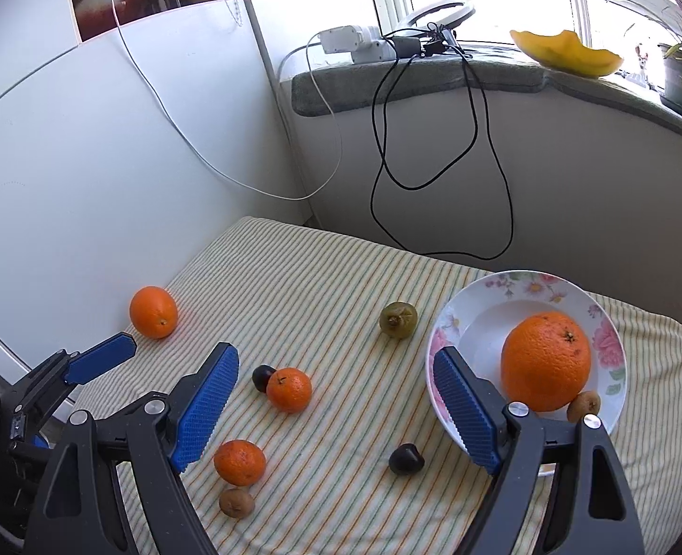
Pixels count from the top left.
Of the two, the spot at (186, 354) and the spot at (278, 259), the one nearest the camera is the spot at (186, 354).
In the real scene, the spot at (278, 259) and the spot at (378, 240) are separated by 28.4 cm, point to point.
Of the spot at (522, 99) and the spot at (195, 183), the more remote from the camera is the spot at (195, 183).
